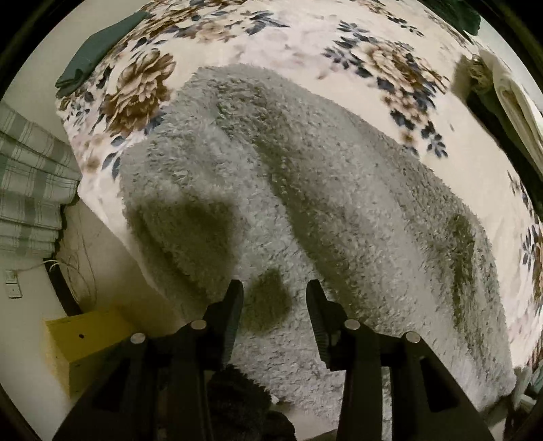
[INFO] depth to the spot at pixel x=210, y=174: 169 mm.
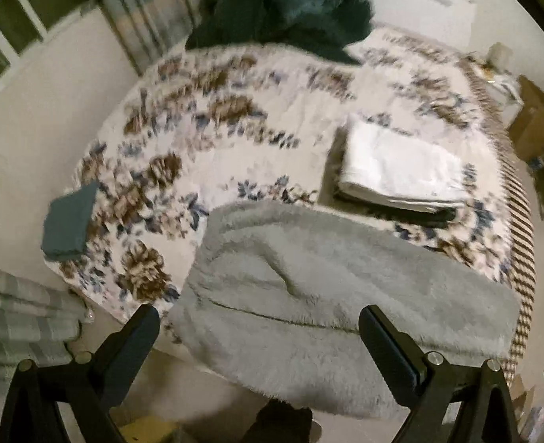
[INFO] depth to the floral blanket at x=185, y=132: 689 mm.
